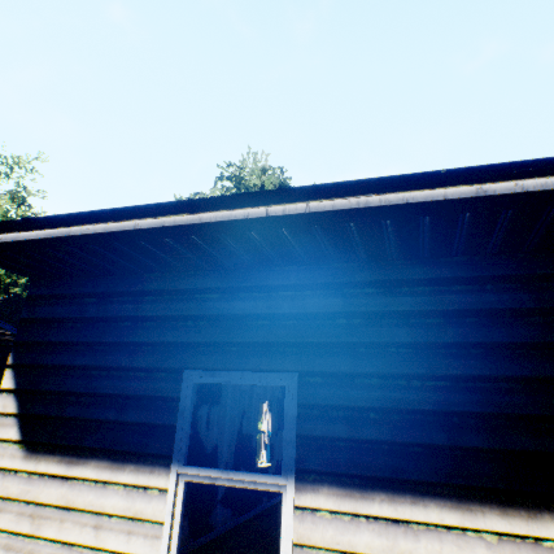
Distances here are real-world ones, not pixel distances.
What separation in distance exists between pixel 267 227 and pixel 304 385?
1.40 metres

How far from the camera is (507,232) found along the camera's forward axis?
2.85m

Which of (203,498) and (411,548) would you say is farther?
(203,498)

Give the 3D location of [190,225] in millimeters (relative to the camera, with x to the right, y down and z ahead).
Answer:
(-565, -342, 2678)

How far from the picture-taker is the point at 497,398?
2.92 metres

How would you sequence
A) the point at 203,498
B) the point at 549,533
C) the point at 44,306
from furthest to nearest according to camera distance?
the point at 203,498 → the point at 44,306 → the point at 549,533

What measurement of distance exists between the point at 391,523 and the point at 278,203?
227 cm

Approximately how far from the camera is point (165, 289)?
404cm

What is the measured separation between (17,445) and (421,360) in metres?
3.76

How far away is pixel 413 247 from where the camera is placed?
3177 mm

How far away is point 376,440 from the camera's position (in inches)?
121

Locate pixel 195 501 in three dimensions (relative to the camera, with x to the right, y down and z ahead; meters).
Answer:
(-1.43, 3.89, 7.50)

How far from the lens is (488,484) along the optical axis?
2.80m

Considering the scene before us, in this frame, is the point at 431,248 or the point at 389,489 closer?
the point at 389,489

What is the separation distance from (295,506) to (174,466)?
1031mm

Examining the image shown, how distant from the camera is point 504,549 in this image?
8.81 ft

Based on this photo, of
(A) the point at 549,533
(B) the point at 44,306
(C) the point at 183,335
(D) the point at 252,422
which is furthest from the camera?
(D) the point at 252,422

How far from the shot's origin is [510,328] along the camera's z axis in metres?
3.02

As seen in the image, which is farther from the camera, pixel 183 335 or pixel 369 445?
pixel 183 335

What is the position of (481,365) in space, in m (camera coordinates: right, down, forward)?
(1.46, 0.62, 3.01)

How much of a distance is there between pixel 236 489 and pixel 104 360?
6419mm

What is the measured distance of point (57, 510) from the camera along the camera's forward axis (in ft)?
12.1

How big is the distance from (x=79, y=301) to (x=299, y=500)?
2.85 meters
